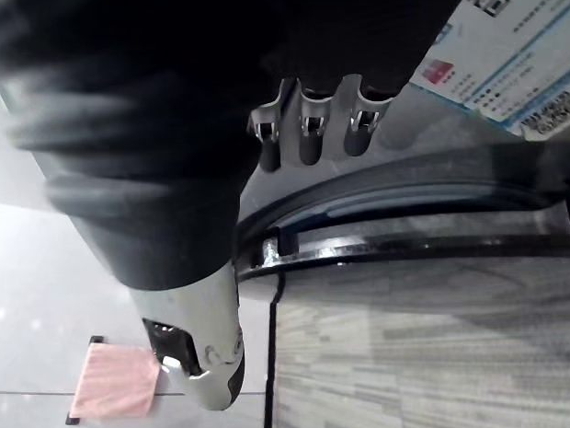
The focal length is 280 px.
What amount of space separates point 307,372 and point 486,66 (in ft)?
4.579

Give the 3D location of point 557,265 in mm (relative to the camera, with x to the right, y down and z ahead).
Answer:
(129, 25, 133)

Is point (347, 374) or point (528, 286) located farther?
point (347, 374)

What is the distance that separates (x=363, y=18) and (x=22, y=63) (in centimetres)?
5.3

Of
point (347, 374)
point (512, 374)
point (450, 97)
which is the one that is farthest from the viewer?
point (347, 374)

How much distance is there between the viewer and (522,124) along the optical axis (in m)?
0.138

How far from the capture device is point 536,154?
11.9cm

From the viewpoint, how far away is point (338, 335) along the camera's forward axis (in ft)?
3.613

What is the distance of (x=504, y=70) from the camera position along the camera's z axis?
0.381 ft

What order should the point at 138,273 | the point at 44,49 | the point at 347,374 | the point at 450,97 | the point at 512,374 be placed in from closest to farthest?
the point at 44,49 < the point at 138,273 < the point at 450,97 < the point at 512,374 < the point at 347,374

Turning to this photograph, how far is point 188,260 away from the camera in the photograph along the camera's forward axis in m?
0.062

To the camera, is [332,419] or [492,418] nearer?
[492,418]

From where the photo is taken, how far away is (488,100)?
5.09 inches

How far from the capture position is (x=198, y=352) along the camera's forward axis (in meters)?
0.082

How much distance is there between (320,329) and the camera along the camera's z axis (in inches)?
48.68

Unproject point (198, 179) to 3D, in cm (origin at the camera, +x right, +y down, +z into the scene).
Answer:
(-1.6, -0.7, 5.2)

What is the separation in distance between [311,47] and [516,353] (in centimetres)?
75.8

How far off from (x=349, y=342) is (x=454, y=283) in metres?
0.973

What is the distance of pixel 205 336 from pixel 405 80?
9.0cm

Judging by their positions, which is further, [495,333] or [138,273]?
[495,333]

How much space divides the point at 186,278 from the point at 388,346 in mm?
959

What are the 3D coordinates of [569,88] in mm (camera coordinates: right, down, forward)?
(120, -53, 119)

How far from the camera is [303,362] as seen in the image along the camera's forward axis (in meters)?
1.312
